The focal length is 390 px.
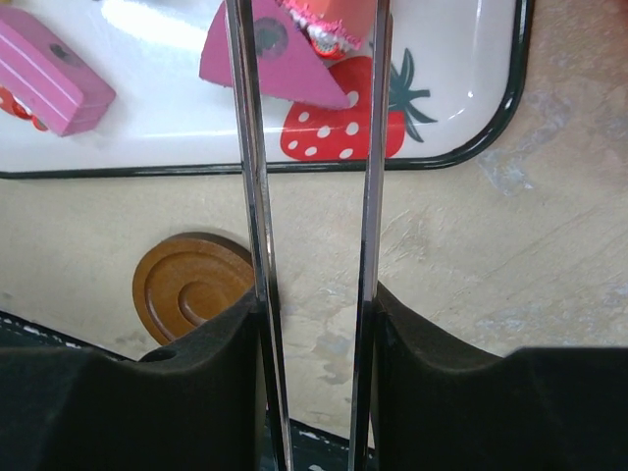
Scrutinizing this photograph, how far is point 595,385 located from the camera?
0.106 ft

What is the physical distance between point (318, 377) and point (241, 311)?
218 millimetres

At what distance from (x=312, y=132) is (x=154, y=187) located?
116 mm

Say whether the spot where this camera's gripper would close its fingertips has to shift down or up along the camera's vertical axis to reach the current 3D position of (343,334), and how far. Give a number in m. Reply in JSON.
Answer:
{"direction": "down", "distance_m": 0.052}

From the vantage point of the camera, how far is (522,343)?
264 millimetres

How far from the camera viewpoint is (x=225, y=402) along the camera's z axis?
2.55 inches

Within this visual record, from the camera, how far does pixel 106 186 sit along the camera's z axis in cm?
26.5

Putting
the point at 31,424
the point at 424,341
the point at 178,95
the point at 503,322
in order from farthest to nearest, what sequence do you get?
the point at 503,322 > the point at 178,95 > the point at 424,341 > the point at 31,424

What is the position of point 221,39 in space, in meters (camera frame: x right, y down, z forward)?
(-0.044, -0.090, 0.171)

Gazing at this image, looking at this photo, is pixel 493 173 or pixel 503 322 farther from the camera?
pixel 503 322

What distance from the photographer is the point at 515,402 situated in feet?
0.114

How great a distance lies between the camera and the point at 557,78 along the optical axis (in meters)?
0.199

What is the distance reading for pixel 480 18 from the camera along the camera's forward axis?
0.623 feet

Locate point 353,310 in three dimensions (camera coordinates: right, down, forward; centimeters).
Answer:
(2.4, 4.9, 27.3)

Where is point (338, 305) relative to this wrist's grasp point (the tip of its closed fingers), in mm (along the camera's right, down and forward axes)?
(14, 30, 123)

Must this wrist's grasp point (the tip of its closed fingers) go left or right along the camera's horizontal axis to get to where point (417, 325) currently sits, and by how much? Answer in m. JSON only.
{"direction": "right", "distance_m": 0.025}

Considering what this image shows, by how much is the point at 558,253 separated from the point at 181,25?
260 mm

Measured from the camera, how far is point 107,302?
30.5cm

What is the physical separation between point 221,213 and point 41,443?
0.775 ft

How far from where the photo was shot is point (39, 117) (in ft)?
0.714

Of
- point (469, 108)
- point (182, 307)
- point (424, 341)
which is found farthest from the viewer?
point (182, 307)

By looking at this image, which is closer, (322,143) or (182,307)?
(322,143)

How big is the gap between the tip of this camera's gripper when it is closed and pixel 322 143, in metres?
0.102

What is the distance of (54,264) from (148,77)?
0.564ft

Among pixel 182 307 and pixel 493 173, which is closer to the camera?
pixel 493 173

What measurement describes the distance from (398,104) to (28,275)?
1.021 feet

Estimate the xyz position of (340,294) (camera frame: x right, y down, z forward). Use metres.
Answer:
(0.014, 0.038, 0.269)
